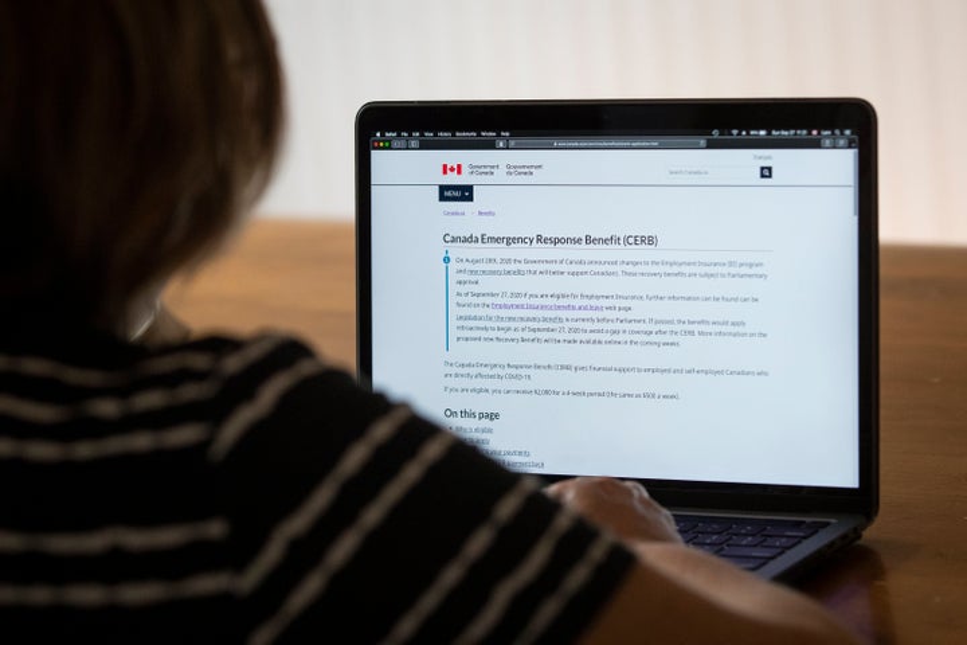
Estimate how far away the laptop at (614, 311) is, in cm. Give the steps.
Endpoints: (358, 337), (877, 337)
Physical span ~ 26.0 cm
Span in pixels = 877 - 358 = 519 px
Focal length ~ 2860 px
Distance = focal length * physical span / span in pixels = 2860 * 26.0 / 519 = 143.3 cm
